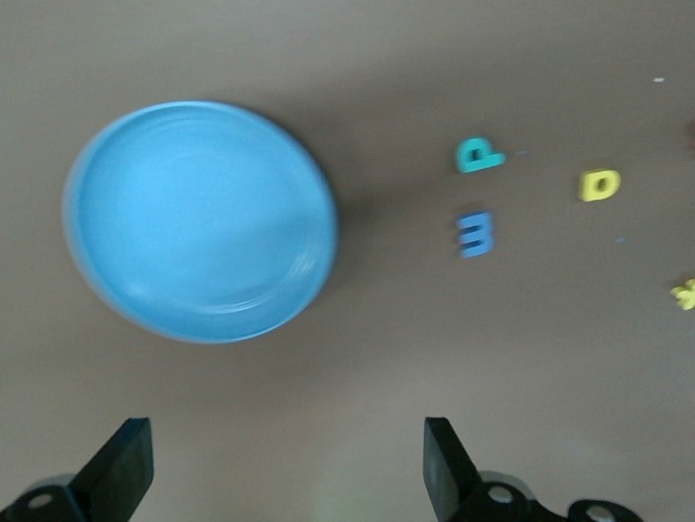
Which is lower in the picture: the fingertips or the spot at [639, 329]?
the fingertips
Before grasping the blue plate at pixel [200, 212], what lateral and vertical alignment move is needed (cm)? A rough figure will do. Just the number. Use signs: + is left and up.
8, 8
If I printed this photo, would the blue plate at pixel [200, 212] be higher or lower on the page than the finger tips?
higher
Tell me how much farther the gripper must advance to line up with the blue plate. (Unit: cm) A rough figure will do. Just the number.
20
